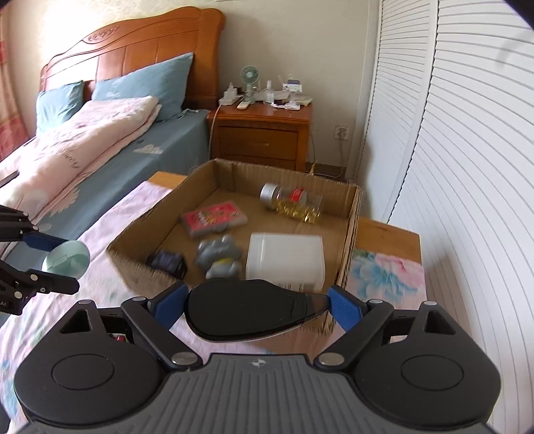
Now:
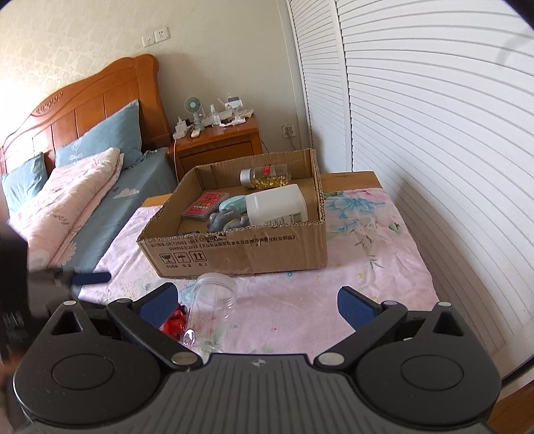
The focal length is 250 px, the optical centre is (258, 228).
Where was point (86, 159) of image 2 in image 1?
[121, 100]
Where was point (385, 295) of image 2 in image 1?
hidden
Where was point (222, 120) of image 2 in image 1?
[275, 100]
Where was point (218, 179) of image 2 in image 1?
[237, 181]
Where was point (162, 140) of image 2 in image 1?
[207, 101]
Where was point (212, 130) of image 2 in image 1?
[261, 107]
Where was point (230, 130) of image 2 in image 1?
[280, 114]
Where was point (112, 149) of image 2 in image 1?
[150, 98]
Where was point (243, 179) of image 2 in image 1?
[263, 196]
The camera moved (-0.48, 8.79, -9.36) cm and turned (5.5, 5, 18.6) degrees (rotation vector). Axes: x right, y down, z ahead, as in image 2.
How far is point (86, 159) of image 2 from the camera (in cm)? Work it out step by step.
In image 1: (121, 100)
Lens distortion: too large to triangulate
Depth by eye ≈ 108.1 cm
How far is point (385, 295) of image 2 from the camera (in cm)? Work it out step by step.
In image 1: hidden, so can't triangulate
Depth by eye ≈ 25.9 cm
